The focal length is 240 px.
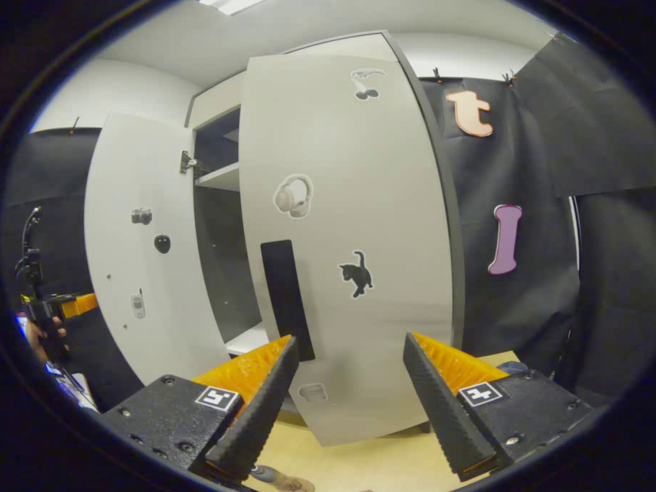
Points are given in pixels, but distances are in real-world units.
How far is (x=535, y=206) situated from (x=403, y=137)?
768 millimetres

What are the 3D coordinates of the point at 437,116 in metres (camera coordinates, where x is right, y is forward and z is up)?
(0.446, 0.747, 0.621)

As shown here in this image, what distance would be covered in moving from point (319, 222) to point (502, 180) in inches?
31.35

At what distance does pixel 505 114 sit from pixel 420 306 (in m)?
1.026

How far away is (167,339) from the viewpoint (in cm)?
36.9

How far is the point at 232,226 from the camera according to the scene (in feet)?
2.108

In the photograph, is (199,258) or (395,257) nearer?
(395,257)

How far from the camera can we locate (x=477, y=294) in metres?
0.759

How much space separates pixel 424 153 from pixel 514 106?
3.090ft

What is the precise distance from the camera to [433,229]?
29.8 centimetres

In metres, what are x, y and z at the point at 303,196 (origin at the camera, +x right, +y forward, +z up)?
(-0.038, 0.344, 0.086)

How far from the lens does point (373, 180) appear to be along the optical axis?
0.314 metres

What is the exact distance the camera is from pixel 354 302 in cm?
33.9

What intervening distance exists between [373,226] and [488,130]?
841 mm

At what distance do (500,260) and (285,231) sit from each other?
32.10 inches

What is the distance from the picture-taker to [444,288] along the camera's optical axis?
0.301m

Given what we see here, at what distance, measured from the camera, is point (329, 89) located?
31.7 cm

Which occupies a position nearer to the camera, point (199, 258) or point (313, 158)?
point (313, 158)

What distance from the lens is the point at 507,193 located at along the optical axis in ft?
2.203

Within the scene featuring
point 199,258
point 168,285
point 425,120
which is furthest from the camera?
point 199,258

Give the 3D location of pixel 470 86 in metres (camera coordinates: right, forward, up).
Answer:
(0.640, 0.669, 0.848)

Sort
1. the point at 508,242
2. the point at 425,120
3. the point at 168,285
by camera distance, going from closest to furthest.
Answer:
the point at 425,120, the point at 168,285, the point at 508,242

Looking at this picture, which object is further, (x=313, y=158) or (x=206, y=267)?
(x=206, y=267)
